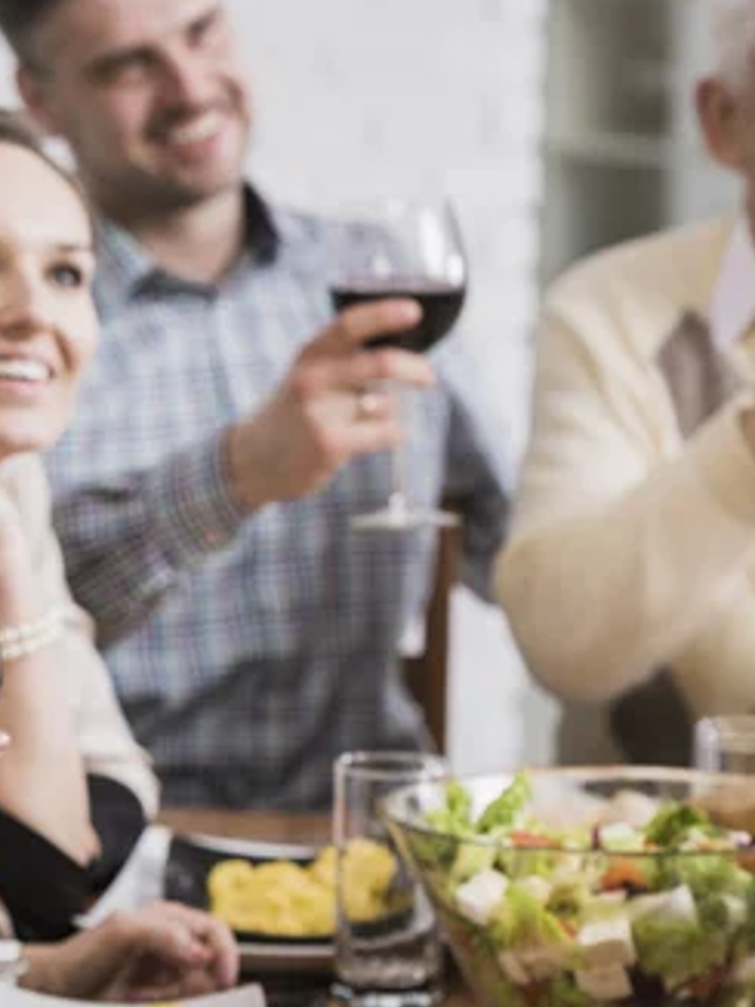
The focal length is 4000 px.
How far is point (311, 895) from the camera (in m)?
2.239
